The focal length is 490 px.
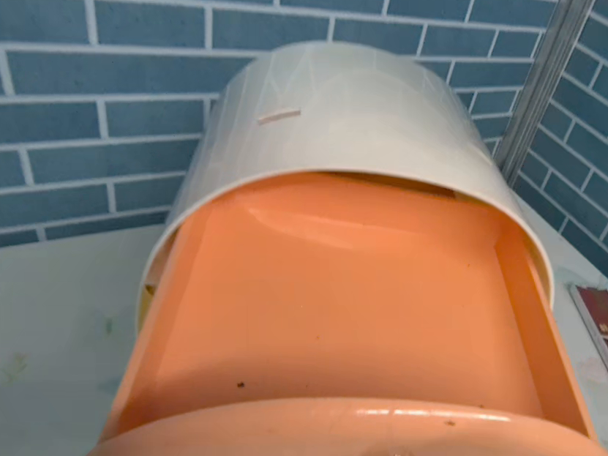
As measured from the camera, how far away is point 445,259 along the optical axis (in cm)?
28.0

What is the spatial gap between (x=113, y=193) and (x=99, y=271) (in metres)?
0.081

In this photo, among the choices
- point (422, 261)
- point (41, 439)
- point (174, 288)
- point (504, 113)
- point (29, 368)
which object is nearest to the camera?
point (174, 288)

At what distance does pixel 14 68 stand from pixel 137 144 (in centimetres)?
11.0

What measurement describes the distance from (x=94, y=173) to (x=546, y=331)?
44.6 cm

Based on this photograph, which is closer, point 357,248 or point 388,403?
point 388,403

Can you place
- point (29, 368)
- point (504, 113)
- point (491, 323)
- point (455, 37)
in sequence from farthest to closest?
1. point (504, 113)
2. point (455, 37)
3. point (29, 368)
4. point (491, 323)

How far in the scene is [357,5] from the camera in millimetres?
534

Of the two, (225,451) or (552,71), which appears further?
(552,71)

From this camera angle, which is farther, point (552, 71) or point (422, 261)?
point (552, 71)

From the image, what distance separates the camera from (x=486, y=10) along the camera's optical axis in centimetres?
61.0

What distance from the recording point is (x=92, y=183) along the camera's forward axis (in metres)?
0.535

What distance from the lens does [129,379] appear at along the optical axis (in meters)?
0.192

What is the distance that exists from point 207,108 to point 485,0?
1.208 ft

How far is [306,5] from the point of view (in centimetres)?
51.1

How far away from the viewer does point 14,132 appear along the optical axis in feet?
1.572

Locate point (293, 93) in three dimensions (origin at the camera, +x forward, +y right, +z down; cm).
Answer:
(26.6, -0.3, -6.5)

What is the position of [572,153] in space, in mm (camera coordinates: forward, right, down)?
(705, 421, -109)

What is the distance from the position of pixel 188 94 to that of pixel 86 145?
0.327ft

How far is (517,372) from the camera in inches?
9.12

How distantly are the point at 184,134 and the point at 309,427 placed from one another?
44.1 centimetres

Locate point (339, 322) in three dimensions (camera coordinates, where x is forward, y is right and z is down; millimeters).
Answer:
(241, 19, 44)

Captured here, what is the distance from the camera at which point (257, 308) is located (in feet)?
0.793
